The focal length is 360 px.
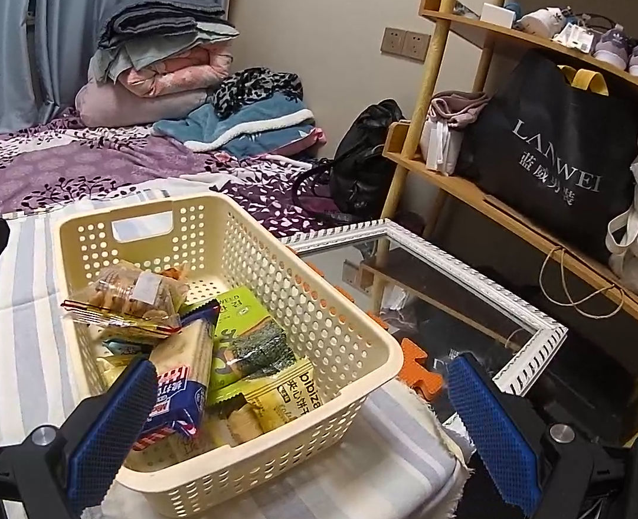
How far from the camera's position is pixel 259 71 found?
50.09 inches

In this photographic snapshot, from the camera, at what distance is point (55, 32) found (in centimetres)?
98.2

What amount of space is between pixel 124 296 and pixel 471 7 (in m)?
1.020

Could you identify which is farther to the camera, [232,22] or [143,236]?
[232,22]

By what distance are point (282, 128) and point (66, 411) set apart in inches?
46.20

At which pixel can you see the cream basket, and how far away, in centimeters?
(239, 462), 14.9 centimeters

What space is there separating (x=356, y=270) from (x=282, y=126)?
2.822 ft

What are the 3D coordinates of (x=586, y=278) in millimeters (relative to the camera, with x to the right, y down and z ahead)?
(417, 31, 452)

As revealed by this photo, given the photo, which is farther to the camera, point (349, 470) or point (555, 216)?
point (555, 216)

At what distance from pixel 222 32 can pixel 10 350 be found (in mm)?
1361

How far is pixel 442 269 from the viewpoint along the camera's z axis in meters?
0.592

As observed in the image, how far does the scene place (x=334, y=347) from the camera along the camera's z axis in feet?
0.921

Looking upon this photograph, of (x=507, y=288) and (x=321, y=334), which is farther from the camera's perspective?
(x=507, y=288)

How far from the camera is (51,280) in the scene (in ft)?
1.158

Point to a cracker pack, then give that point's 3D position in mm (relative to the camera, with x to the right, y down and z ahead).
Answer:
(180,385), at (-78, 72, 188)

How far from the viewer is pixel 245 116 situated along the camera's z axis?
1.207m

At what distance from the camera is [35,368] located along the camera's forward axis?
0.250m

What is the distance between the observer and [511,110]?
0.527 meters

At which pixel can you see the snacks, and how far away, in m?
(204, 353), 0.226 m

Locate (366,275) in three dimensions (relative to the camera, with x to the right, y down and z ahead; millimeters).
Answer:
(72, 24, 546)
